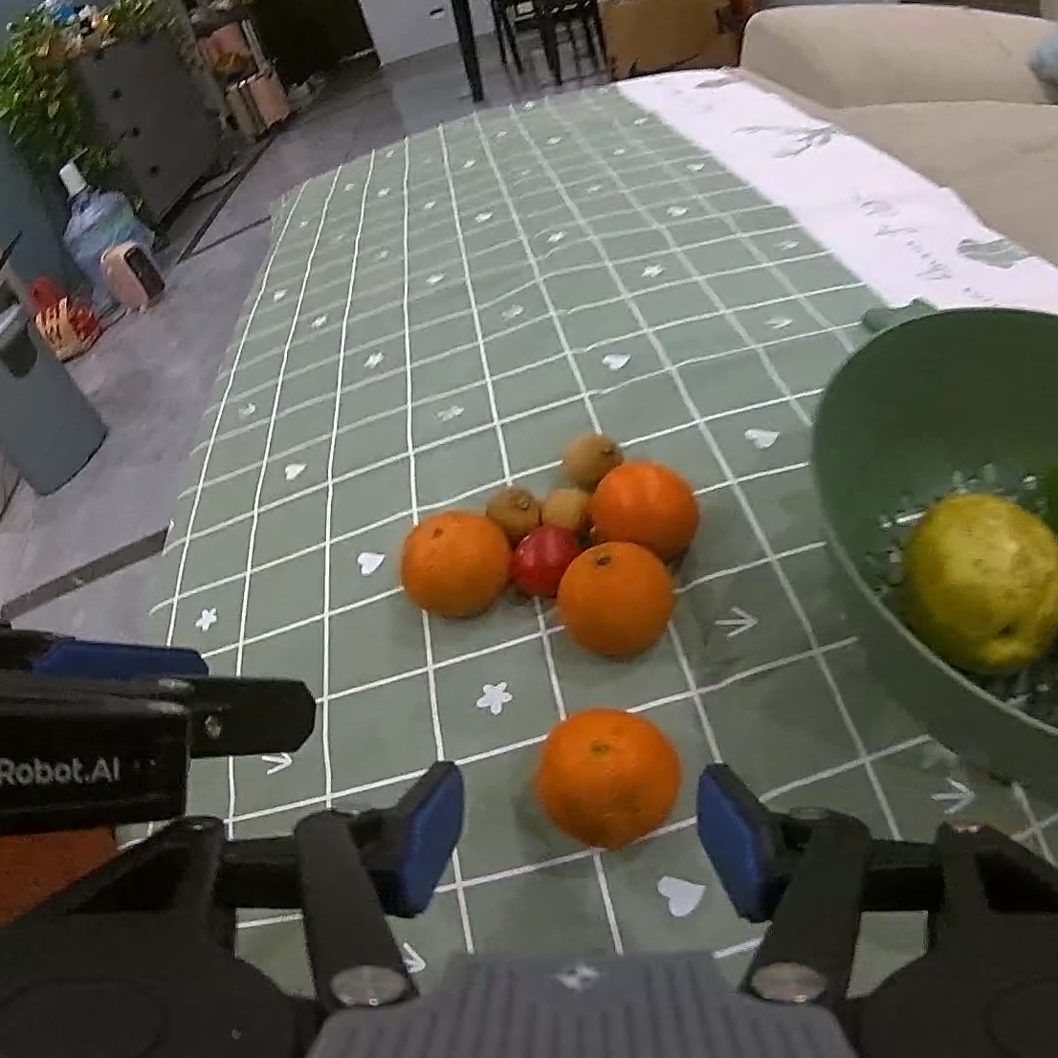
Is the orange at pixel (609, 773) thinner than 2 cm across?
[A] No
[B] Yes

A

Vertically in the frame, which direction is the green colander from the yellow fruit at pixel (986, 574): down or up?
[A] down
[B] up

B

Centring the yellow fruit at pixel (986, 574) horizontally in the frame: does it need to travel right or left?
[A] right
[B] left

B

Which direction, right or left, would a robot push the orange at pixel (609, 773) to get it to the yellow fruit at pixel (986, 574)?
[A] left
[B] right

B

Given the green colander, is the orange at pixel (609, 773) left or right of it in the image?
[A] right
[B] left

B

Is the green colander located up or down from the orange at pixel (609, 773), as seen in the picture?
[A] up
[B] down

A

